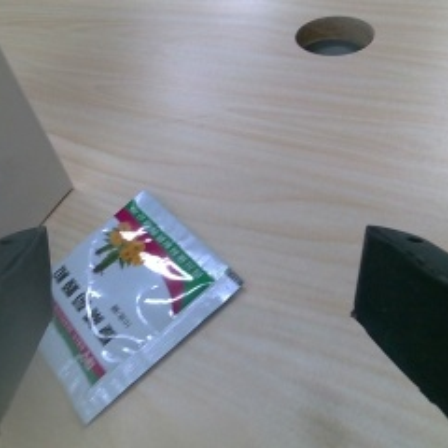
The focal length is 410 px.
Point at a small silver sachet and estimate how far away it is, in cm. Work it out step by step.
Position in the image: (135, 297)
Opposite edges: (51, 362), (195, 235)
Span in the image = sqrt((195 - 51)^2 + (362 - 235)^2) = 192 px
Physical span ≈ 8.2 cm
Depth = focal length * physical span / span in the image = 410 * 8.2 / 192 = 17.5 cm
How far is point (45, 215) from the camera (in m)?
0.215
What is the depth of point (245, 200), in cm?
20.0
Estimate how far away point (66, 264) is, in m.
0.188
